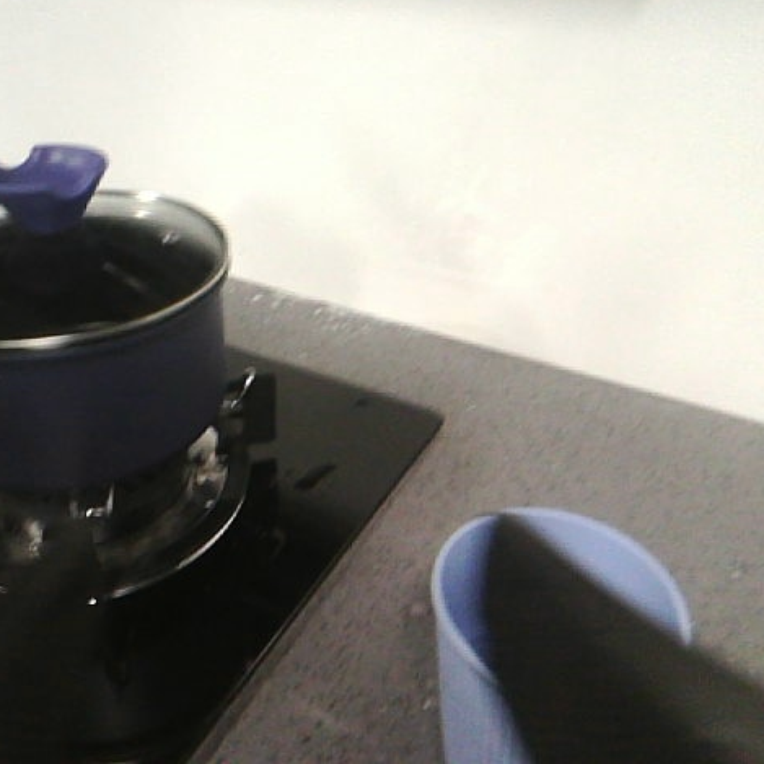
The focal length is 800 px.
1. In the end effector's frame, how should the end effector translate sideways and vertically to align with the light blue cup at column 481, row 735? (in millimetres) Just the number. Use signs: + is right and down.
+60, +140
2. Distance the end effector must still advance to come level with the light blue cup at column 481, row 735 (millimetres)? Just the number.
106
